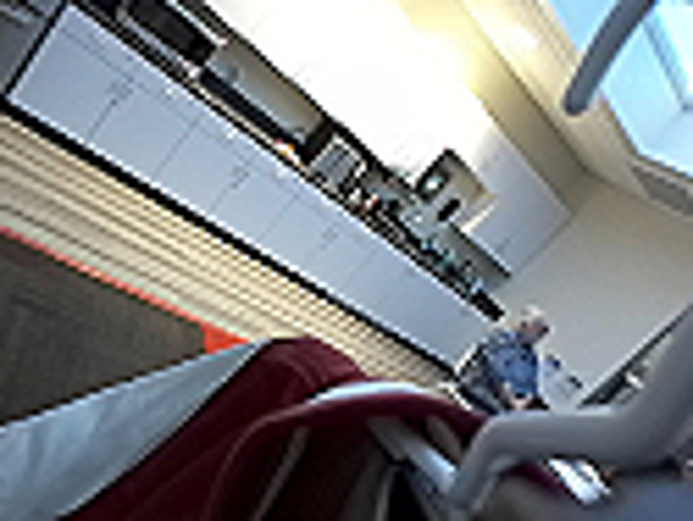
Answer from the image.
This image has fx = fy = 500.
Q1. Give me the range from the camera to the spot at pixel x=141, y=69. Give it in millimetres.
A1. The camera is 3399 millimetres from the spot at pixel x=141, y=69.

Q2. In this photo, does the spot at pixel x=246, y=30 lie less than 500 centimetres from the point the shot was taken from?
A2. Yes

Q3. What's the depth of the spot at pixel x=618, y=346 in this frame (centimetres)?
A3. Estimated at 508.3 centimetres.

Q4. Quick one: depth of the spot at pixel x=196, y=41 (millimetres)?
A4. Estimated at 3478 millimetres.

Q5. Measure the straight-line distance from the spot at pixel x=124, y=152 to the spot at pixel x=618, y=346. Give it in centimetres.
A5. approx 490.7 centimetres

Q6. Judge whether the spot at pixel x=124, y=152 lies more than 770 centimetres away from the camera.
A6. No

